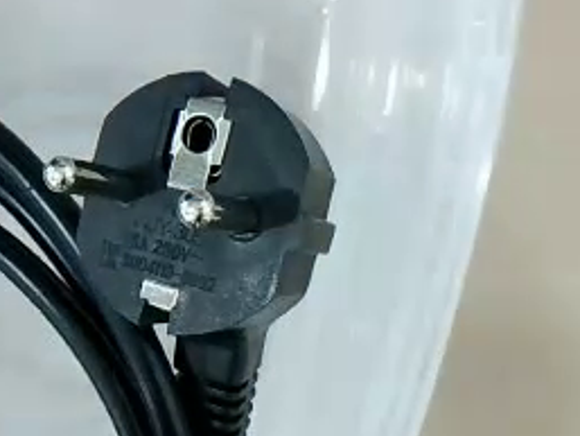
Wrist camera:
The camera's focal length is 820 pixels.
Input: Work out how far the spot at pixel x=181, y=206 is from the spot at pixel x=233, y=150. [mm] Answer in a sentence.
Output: Taking depth into account, the spot at pixel x=181, y=206 and the spot at pixel x=233, y=150 are 11 mm apart.
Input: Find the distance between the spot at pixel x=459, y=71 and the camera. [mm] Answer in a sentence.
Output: Along the camera's viewing axis, the spot at pixel x=459, y=71 is 151 mm out.
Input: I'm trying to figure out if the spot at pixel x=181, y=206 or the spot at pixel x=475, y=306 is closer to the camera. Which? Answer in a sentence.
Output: Measured from the camera, the closer of the spot at pixel x=181, y=206 and the spot at pixel x=475, y=306 is the spot at pixel x=181, y=206.
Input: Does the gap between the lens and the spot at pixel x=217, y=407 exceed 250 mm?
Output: No
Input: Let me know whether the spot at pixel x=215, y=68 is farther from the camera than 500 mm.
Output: No
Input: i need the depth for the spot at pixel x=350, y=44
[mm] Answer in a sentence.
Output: The distance between the lens and the spot at pixel x=350, y=44 is 260 mm.
